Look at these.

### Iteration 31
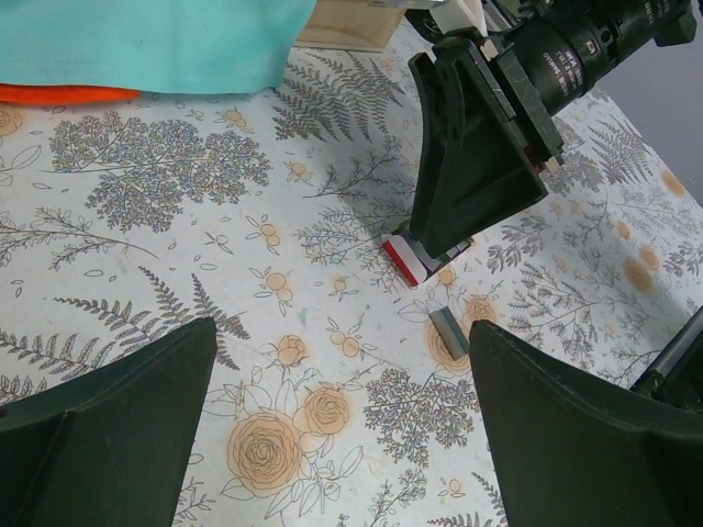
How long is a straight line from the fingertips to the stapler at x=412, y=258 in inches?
7.5


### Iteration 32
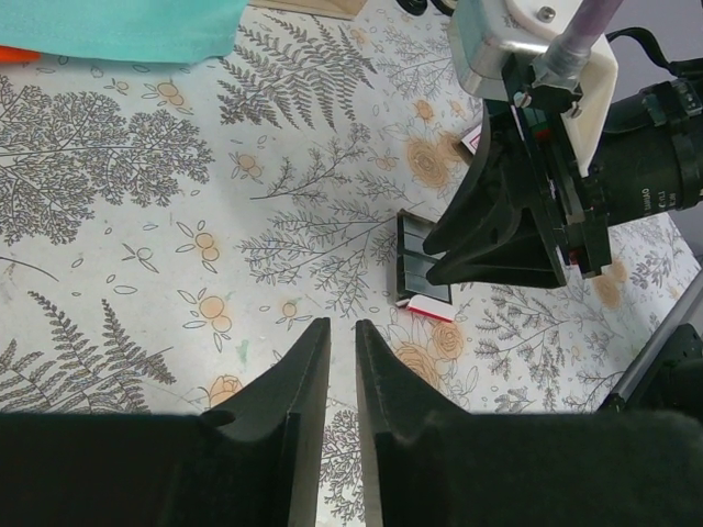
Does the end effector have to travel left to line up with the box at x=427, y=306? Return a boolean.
False


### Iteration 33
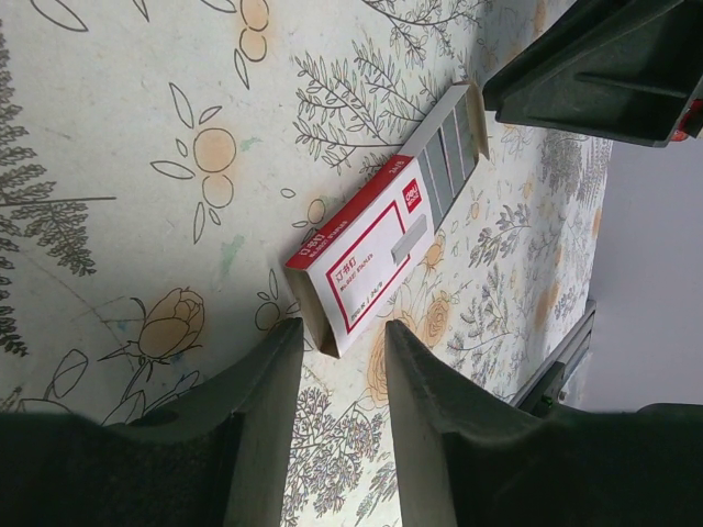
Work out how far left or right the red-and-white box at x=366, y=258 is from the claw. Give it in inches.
right 0.3

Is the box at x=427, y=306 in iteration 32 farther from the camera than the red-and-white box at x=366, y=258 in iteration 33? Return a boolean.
True

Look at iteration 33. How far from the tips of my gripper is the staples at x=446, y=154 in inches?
3.5

